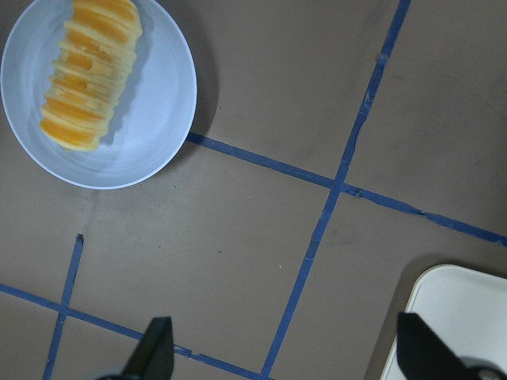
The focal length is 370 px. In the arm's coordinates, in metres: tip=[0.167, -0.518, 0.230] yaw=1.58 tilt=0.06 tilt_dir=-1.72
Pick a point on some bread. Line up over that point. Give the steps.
Bread: at (87, 74)
Spot straight below the gripper: (280, 222)
Offset right in the image ≈ -0.173 m
Offset up in the image ≈ 0.149 m
Image right, in the arm's axes = (cos(yaw), sin(yaw)) = (cos(1.58), sin(1.58)) = (-0.009, 1.000)
Image up, in the arm's axes = (-sin(yaw), cos(yaw)) = (-1.000, -0.009)
Move = offset right × image right + offset up × image up = -0.173 × (-0.009, 1.000) + 0.149 × (-1.000, -0.009) = (-0.147, -0.174) m
New position = tip + move = (0.167, -0.518) + (-0.147, -0.174) = (0.020, -0.692) m
Distance to move = √((-0.147)² + (-0.174)²) = 0.228 m
Lined up before moving (within 0.02 m)? 0.228 ≥ 0.02, so no
